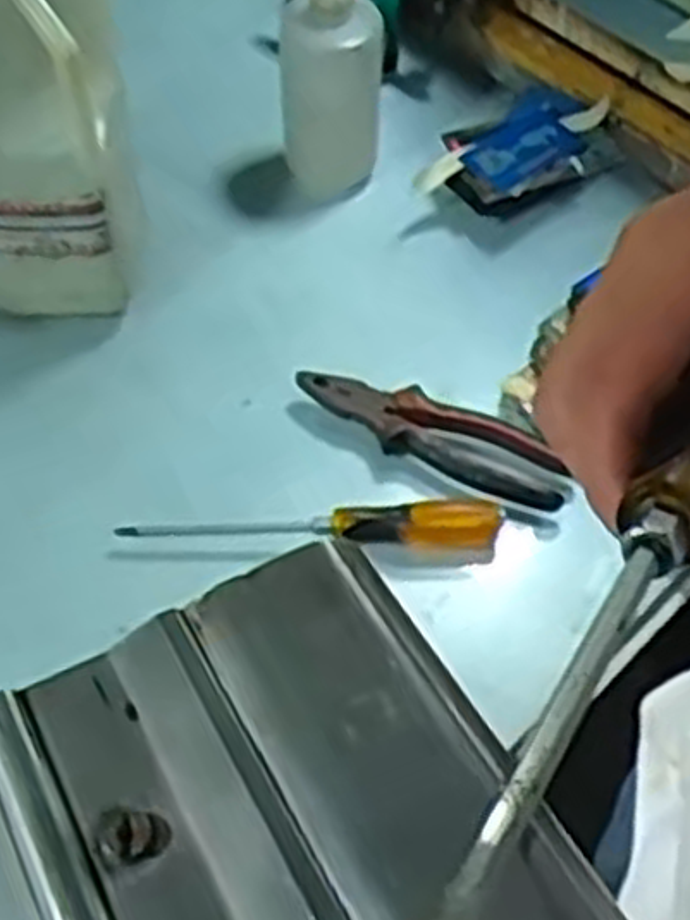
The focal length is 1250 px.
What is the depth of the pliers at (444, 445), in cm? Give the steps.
Edges: (295, 373), (565, 503)
Actual size parallel to the image plane: about 19.9 cm
Size in the image = sqrt((565 - 295)^2 + (503 - 373)^2) = 300 px
Depth = focal length * actual size / size in the image = 1250 * 19.9 / 300 = 82.9 cm
